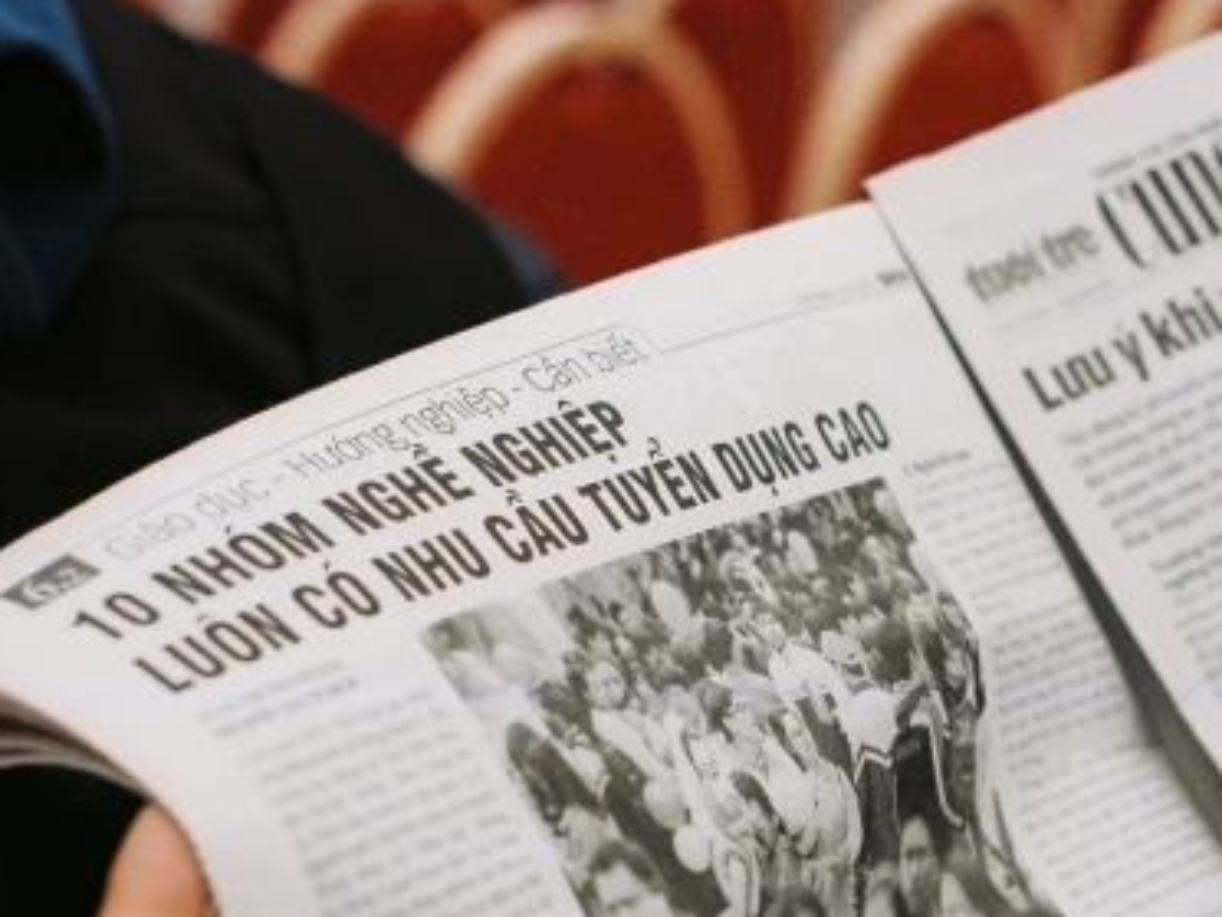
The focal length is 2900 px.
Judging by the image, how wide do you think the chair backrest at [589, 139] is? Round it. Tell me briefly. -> The chair backrest at [589, 139]: about 0.4 m.
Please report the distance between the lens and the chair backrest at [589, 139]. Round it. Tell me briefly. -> Approximately 3.2 m.
